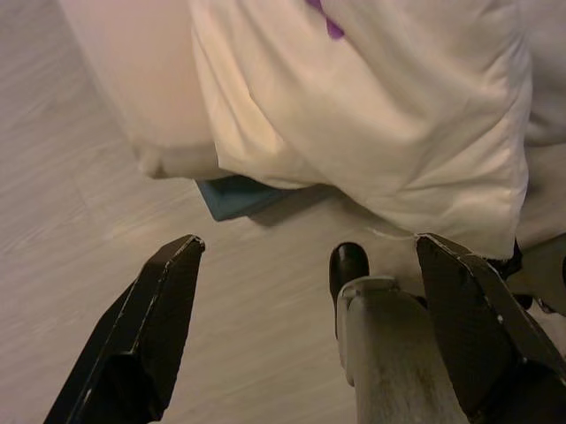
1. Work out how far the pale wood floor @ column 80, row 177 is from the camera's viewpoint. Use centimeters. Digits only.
78.0
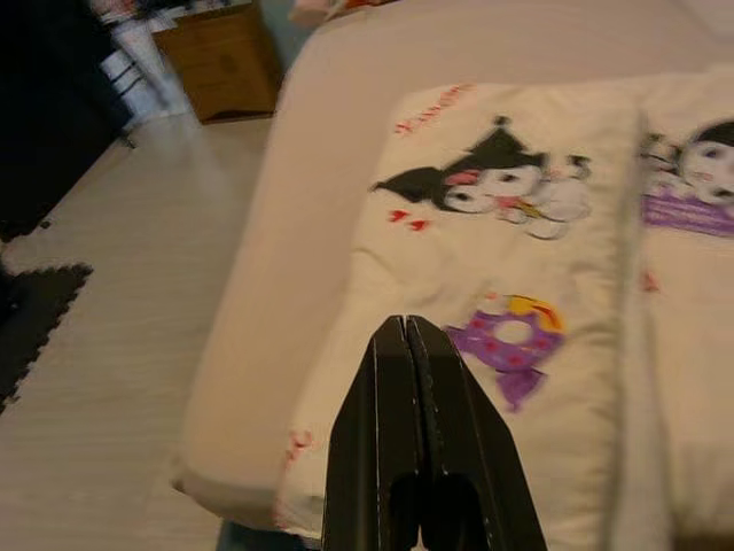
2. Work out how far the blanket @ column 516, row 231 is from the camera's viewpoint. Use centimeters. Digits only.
52.4
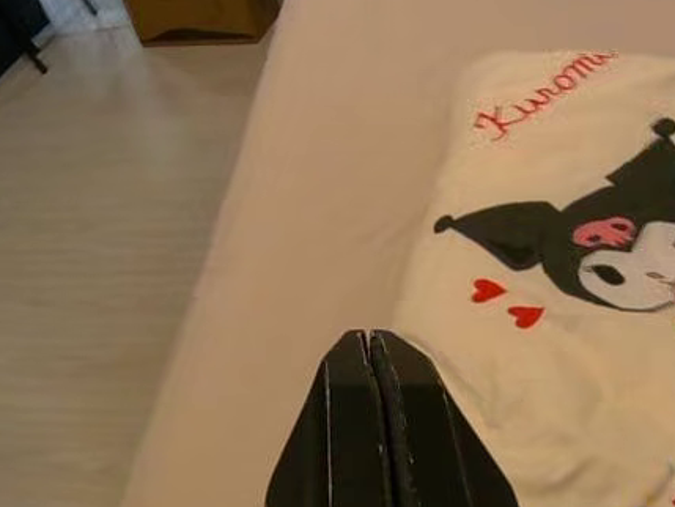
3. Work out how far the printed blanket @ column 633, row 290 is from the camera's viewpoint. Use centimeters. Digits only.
44.2
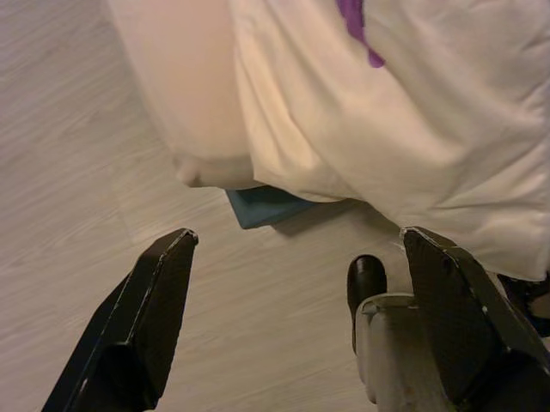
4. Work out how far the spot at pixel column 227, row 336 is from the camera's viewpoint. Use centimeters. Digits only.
73.7
